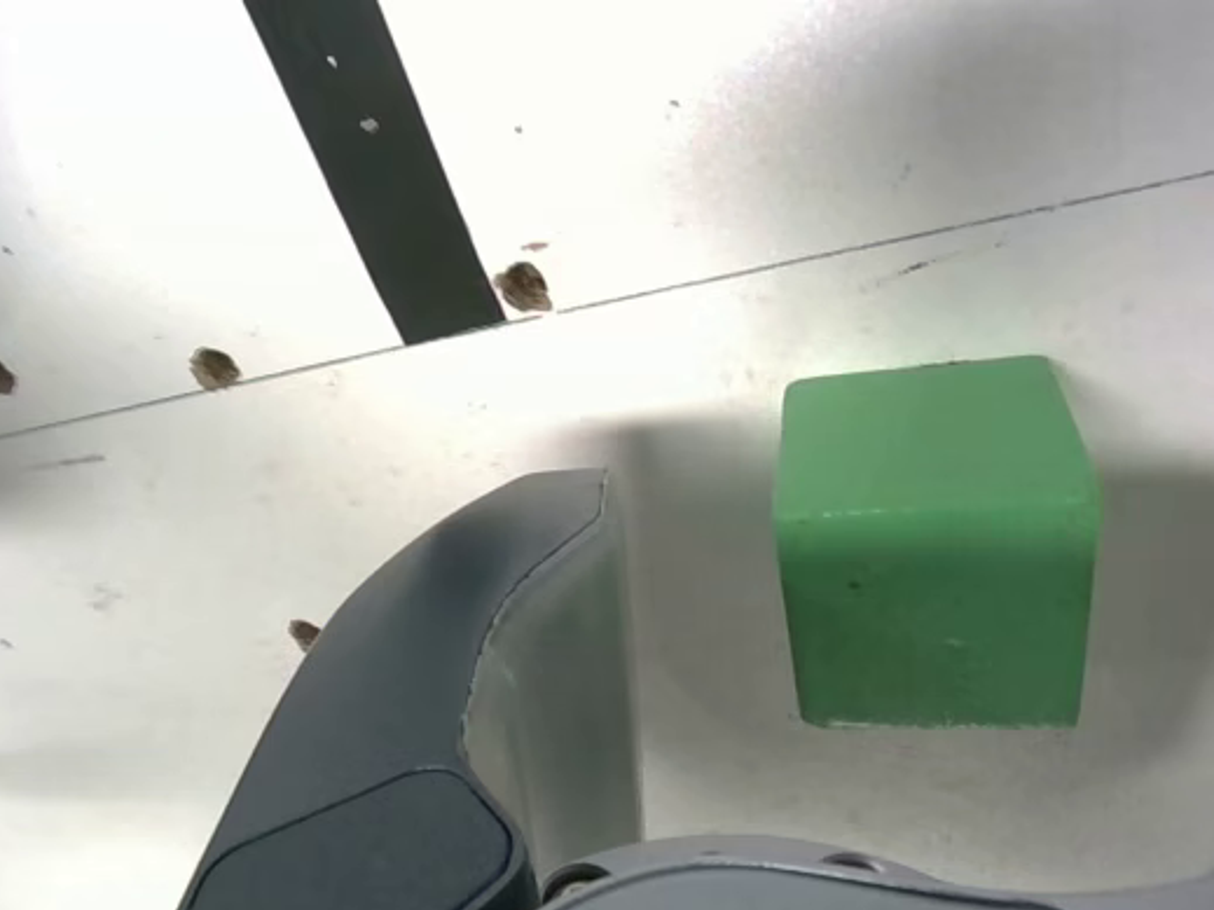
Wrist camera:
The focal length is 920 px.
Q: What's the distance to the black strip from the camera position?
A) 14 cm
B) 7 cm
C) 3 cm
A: A
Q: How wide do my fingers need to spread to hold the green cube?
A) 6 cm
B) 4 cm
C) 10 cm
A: B
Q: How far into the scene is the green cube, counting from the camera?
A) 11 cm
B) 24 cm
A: A
